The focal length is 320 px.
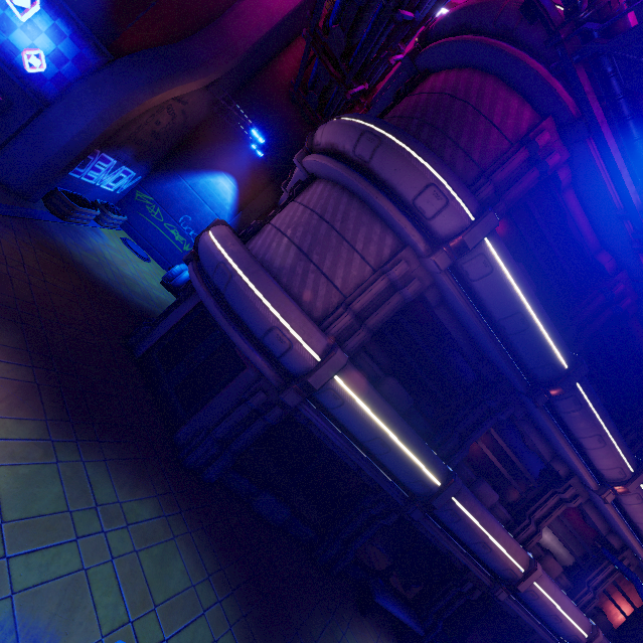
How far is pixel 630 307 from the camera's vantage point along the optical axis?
9.95 metres

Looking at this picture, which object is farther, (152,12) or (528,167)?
(152,12)

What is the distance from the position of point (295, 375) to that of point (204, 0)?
16626 mm

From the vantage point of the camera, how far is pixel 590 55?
6595mm

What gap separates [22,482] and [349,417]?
591 centimetres

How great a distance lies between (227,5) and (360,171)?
14.1 metres

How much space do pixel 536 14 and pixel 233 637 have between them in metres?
13.0

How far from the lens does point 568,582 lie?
12.5 metres

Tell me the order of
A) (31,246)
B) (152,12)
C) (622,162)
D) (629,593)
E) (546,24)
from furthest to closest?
(629,593) → (152,12) → (31,246) → (622,162) → (546,24)

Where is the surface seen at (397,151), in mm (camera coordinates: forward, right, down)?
(7253, 1724, -3836)

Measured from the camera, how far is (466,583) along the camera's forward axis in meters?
10.9

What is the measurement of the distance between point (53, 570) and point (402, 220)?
842 centimetres

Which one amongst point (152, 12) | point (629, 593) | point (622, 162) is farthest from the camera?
point (629, 593)

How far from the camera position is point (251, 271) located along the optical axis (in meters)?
7.45

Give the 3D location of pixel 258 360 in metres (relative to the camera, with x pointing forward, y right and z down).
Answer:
(7.43, -1.46, 0.90)

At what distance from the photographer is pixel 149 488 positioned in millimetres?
6517

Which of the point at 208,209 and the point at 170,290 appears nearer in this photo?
the point at 170,290

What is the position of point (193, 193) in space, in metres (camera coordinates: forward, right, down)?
(18.69, -7.43, -7.44)

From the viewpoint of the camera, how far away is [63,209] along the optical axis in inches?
489

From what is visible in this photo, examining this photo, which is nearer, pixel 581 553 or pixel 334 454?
pixel 334 454

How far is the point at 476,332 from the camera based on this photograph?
8616 mm

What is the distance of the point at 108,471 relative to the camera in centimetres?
604

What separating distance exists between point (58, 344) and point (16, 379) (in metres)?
1.71
